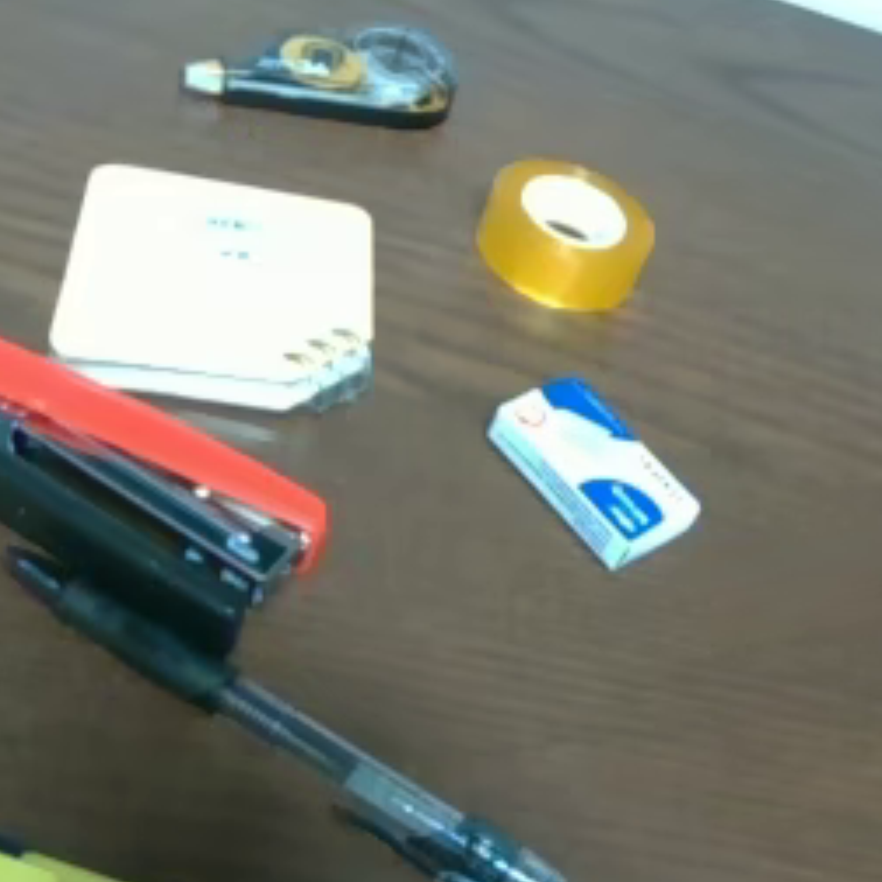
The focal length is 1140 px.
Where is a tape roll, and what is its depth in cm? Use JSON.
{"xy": [568, 232], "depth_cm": 36.2}
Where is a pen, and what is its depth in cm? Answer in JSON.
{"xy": [453, 841], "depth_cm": 22.7}
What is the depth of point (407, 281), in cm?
34.8
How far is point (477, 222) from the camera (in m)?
0.380
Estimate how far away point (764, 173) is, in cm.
46.3
